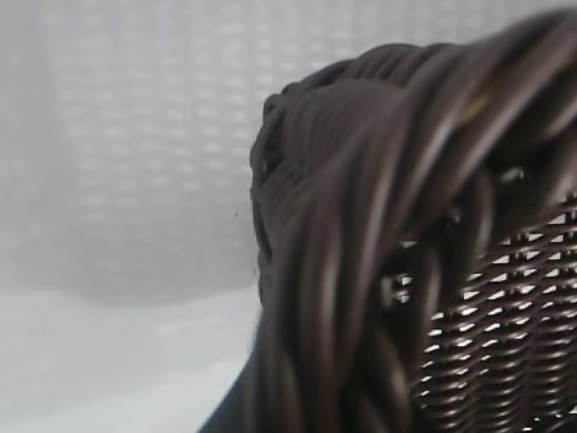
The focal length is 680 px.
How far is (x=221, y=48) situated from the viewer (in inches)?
9.69

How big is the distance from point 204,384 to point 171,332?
0.028m

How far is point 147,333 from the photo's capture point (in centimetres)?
26.1

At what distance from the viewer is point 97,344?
25.4cm

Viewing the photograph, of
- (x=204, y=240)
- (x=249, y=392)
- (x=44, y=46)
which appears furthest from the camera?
(x=204, y=240)

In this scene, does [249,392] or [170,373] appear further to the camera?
[170,373]

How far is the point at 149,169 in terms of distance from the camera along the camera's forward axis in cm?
24.7

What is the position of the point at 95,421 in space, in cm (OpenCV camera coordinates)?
(-7.3, 7.8, 26.1)

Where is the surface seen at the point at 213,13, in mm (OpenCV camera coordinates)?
(-26, -71, 243)

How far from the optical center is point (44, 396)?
25.1cm

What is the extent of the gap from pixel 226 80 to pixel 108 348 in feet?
0.354

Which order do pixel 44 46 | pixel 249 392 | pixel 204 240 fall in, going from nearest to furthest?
pixel 249 392 → pixel 44 46 → pixel 204 240

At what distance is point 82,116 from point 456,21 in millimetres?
152

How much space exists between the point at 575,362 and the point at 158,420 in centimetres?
16.0

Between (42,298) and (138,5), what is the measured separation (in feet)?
0.347

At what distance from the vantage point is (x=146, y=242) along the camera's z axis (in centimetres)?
25.3

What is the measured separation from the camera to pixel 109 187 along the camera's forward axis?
9.56 inches

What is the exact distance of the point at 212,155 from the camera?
0.255 meters

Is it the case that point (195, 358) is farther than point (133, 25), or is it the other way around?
point (195, 358)

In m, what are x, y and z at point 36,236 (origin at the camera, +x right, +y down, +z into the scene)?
(-0.086, 0.007, 0.237)

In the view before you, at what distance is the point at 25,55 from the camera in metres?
0.223

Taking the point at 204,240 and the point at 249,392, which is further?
the point at 204,240

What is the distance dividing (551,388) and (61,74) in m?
0.199
